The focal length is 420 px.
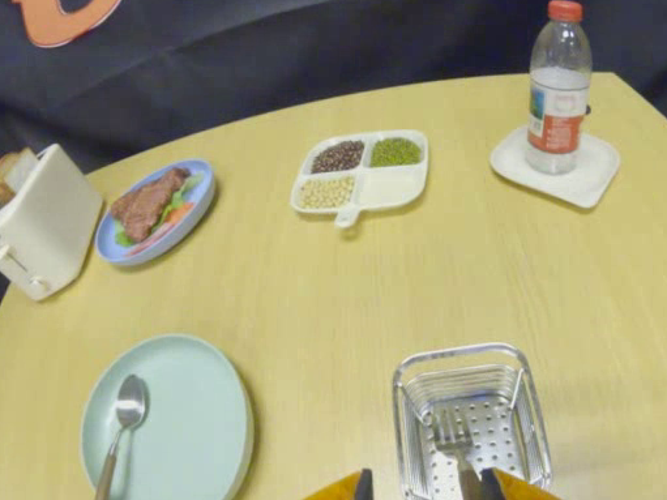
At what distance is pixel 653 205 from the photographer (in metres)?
0.355

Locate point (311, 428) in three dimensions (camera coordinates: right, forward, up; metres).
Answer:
(-0.024, 0.303, -0.158)

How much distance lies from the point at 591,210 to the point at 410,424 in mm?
314

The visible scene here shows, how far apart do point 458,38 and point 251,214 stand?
1.846ft

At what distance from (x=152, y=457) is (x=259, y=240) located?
298 millimetres

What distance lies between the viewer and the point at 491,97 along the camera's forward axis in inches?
24.03

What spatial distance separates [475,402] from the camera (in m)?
0.271

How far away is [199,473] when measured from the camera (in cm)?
29.6

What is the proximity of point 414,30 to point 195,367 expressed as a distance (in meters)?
0.744

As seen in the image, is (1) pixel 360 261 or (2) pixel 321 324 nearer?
(2) pixel 321 324

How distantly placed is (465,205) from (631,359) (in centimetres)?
25.1

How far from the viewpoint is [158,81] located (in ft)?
2.604

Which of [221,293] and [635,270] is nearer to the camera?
[635,270]

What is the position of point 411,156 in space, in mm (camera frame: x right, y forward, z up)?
(91, 503, 134)

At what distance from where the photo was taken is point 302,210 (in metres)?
0.477

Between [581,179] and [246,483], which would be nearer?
[246,483]

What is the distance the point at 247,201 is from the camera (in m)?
0.567

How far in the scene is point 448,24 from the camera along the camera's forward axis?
0.681 meters

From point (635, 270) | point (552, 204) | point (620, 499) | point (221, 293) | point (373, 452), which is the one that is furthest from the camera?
point (221, 293)

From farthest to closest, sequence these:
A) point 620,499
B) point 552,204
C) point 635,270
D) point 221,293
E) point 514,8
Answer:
point 514,8 > point 221,293 > point 552,204 > point 635,270 > point 620,499

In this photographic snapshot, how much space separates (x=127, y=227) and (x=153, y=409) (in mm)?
316

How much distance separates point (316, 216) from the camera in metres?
0.495

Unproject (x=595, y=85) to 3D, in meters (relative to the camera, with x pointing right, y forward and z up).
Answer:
(0.432, 0.584, 0.356)
